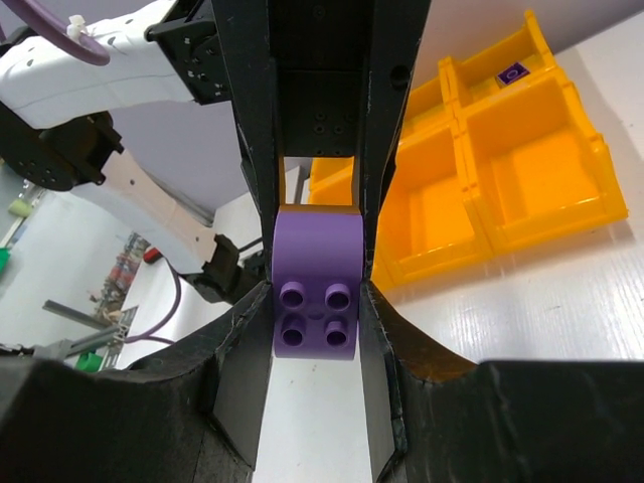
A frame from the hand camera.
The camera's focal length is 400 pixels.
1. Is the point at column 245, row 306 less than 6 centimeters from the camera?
nope
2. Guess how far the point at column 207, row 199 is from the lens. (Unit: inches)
37.2
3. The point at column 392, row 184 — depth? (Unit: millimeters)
543
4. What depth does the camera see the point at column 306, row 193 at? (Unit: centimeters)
76.9
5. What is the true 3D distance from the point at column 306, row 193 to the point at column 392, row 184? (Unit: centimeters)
26.2
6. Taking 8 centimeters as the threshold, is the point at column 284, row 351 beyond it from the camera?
yep
